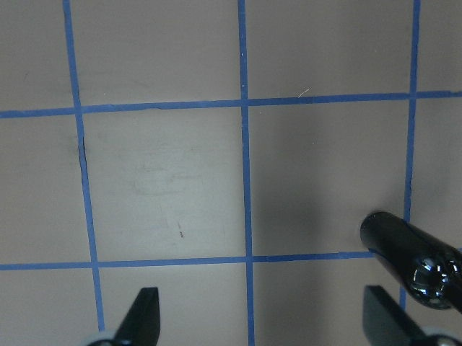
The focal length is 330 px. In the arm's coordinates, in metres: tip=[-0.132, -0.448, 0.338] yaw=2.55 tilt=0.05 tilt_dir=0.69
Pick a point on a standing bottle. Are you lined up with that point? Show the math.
Standing bottle: at (418, 267)
Going straight down, the gripper lands at: (244, 178)
Gap right in the picture: about 0.182 m
Gap up in the picture: about -0.073 m
Picture right, in the arm's axes = (cos(yaw), sin(yaw)) = (cos(2.55), sin(2.55)) = (-0.830, 0.558)
Picture up, in the arm's axes = (-sin(yaw), cos(yaw)) = (-0.558, -0.830)
Move = gap right * picture right + gap up * picture up = 0.182 * (-0.830, 0.558) + (-0.073) * (-0.558, -0.830) = (-0.110, 0.162) m
New position = tip + move = (-0.132, -0.448) + (-0.110, 0.162) = (-0.242, -0.286) m
Distance to move = sqrt((-0.110)^2 + 0.162^2) = 0.196 m
Lined up (within 0.02 m)? 0.196 >= 0.02, so no
